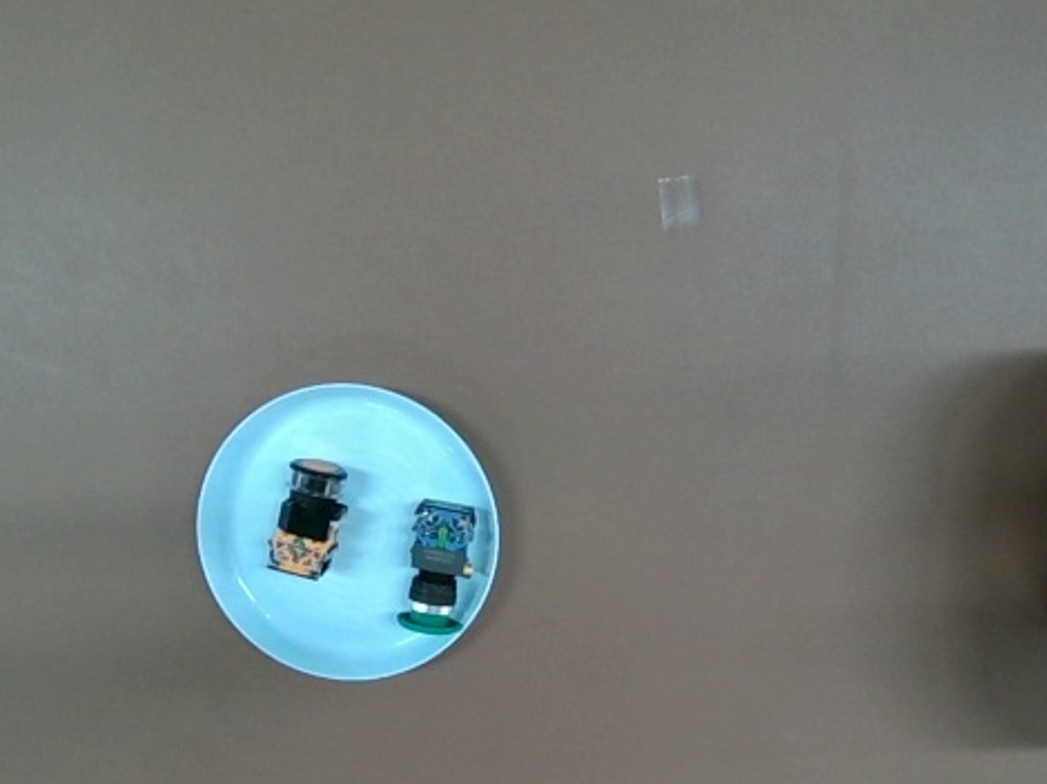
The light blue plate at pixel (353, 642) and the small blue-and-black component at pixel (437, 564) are 9 cm apart.
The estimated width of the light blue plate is 19 cm.
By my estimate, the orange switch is 51 cm from the camera.
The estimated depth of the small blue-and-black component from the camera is 51 cm.
